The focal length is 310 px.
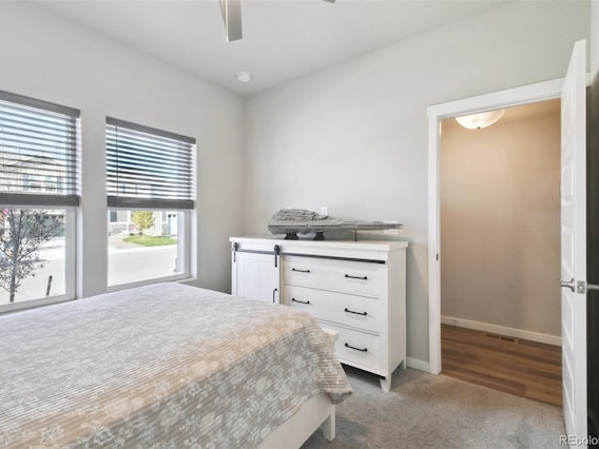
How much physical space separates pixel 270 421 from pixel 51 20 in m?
2.80

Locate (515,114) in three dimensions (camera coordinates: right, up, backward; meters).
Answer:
(2.12, 1.08, -3.10)

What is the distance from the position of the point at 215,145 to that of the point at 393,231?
200cm

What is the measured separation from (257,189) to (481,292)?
265cm

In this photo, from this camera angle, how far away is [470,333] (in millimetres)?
3227

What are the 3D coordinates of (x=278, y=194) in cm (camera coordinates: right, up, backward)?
(-22, 32, -329)

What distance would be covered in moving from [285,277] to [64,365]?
171 cm

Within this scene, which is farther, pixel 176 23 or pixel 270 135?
pixel 270 135

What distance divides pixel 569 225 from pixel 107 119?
3.06 m

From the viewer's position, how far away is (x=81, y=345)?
3.73ft

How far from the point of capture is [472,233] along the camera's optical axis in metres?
3.42

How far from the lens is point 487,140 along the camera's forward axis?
10.9 feet

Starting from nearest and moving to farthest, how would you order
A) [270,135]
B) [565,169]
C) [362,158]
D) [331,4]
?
[565,169]
[331,4]
[362,158]
[270,135]

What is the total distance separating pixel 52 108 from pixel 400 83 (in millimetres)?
2589

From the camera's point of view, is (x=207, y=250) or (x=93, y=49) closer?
(x=93, y=49)

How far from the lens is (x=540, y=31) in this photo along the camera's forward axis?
202 centimetres

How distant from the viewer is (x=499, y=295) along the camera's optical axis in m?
3.24

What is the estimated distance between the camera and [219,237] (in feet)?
10.7

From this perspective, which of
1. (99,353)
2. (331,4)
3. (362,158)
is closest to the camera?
(99,353)

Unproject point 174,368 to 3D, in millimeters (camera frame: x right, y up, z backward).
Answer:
(-399, -459, -970)

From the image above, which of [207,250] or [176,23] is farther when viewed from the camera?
[207,250]

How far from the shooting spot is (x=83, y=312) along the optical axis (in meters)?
1.50

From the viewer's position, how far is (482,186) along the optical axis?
336cm
